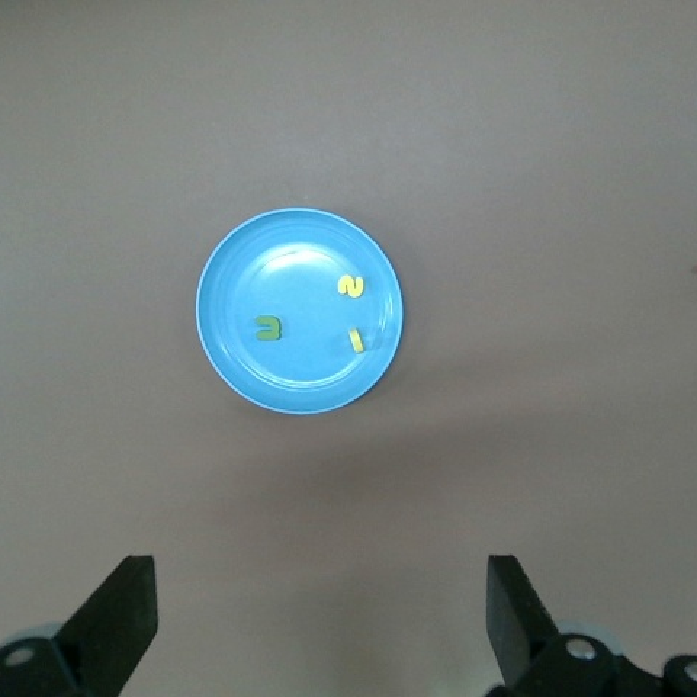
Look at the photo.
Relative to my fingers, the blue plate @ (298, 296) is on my left.
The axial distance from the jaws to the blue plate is 397 millimetres.
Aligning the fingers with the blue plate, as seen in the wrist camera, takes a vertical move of 85 millimetres up.
